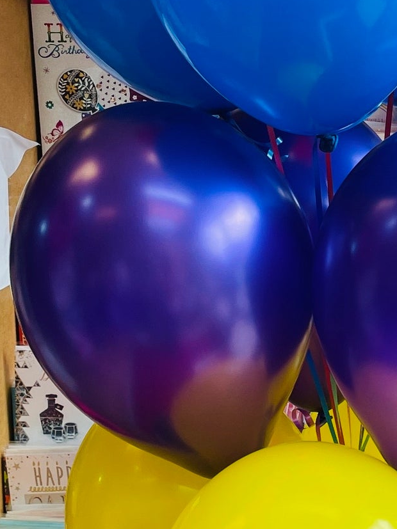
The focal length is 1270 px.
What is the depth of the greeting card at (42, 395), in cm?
177.8
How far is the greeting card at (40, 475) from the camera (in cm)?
175.7
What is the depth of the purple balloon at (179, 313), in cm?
72.1
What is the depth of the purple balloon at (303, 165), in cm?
90.6
